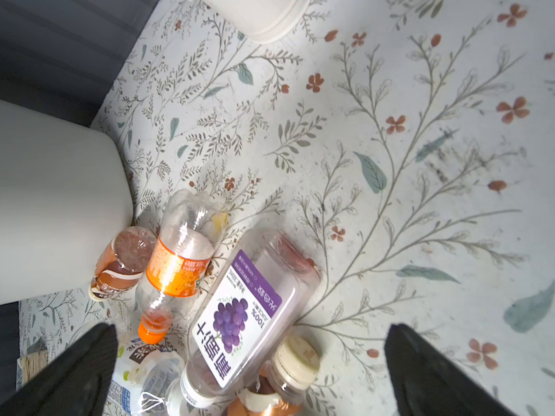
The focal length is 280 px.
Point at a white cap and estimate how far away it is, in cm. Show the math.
Pixel: (295, 360)
Edge pixels: (282, 378), (312, 346)
Size in the image = √((312 − 282)² + (378 − 346)²) = 44 px
Actual size ≈ 3.1 cm
Depth = focal length × actual size ÷ size in the image = 280 × 3.1 ÷ 44 = 19.7 cm
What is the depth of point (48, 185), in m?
0.33
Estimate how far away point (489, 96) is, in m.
0.17
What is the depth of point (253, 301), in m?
0.21
